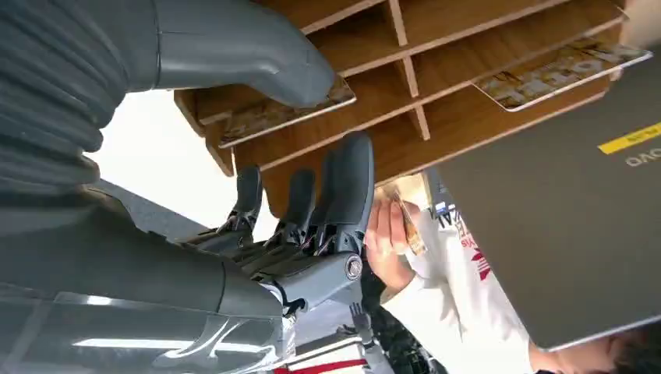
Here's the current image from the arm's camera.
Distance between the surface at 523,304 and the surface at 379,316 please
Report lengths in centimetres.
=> That's roughly 185.5cm.
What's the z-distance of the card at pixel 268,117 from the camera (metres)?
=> It's 0.146m away.
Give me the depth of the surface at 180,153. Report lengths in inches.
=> It's roughly 12.6in from the lens.
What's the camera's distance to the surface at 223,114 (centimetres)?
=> Somewhere near 15.6cm.
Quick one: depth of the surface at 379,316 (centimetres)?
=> Close to 198.9cm.
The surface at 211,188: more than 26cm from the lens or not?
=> Yes.
